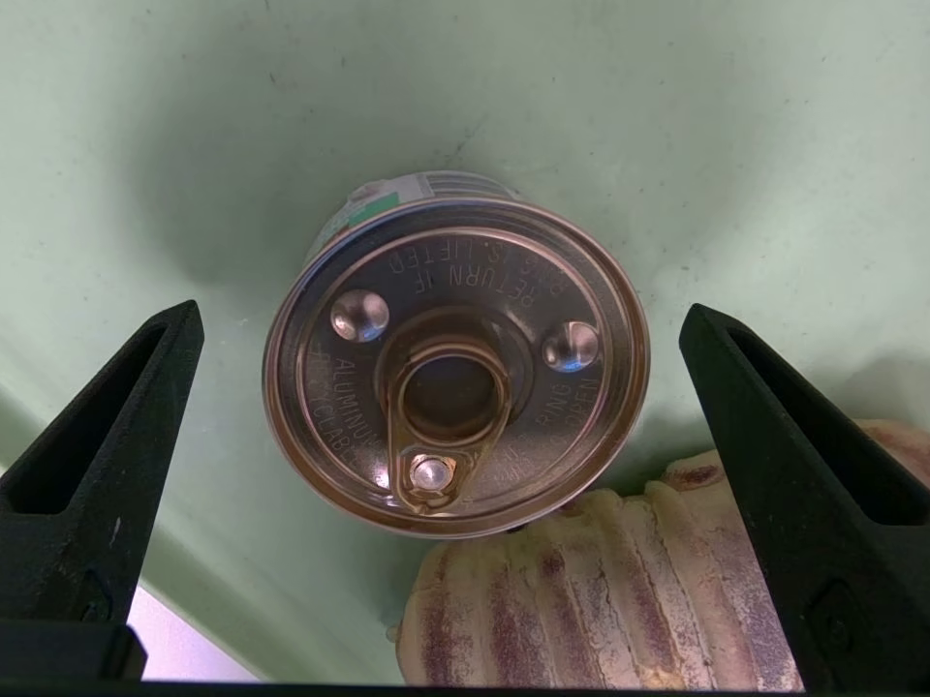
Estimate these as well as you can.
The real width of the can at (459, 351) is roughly 6.5 cm.
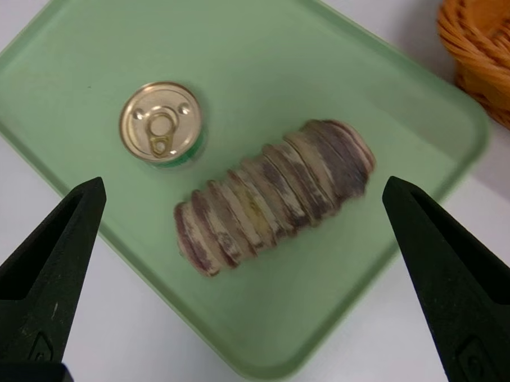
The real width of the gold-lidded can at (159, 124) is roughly 6.4 cm.
